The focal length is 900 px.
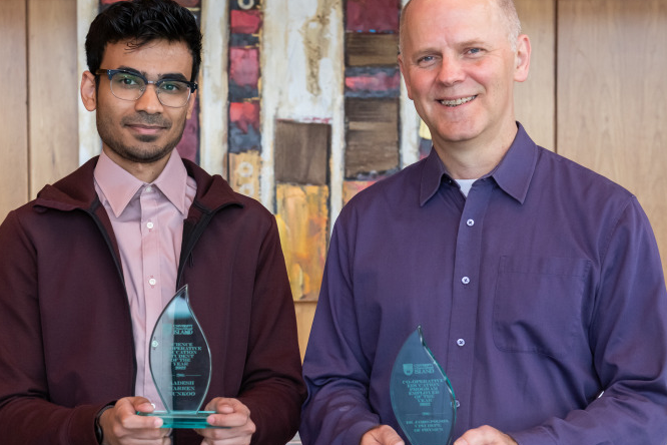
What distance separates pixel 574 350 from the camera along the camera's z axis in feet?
4.59

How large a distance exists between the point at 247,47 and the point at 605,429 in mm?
2223

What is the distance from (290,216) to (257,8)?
29.5 inches

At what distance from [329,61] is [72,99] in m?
0.95

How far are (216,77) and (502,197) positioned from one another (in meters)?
1.89

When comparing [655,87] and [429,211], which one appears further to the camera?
[655,87]

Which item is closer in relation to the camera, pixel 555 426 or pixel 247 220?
pixel 555 426

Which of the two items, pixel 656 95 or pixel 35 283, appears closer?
pixel 35 283

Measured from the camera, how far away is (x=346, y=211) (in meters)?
1.64

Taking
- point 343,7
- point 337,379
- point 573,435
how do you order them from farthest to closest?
point 343,7 > point 337,379 > point 573,435

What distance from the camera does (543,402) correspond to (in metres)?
1.39

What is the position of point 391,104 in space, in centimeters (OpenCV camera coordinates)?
(21, -42, 322)

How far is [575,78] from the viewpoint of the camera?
3.38 m

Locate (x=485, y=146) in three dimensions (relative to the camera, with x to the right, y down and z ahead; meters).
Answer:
(0.26, -0.13, 1.53)

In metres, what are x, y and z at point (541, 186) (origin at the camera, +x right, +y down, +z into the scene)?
(0.35, -0.06, 1.51)

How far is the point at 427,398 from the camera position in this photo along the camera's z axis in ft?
4.52

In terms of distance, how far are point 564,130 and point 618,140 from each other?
206mm

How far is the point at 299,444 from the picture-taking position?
9.49 feet

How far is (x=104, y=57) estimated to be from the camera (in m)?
1.69

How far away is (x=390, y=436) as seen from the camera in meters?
1.34

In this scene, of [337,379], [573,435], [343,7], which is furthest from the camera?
[343,7]

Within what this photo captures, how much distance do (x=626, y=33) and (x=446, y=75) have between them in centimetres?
220

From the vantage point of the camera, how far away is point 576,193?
147 cm
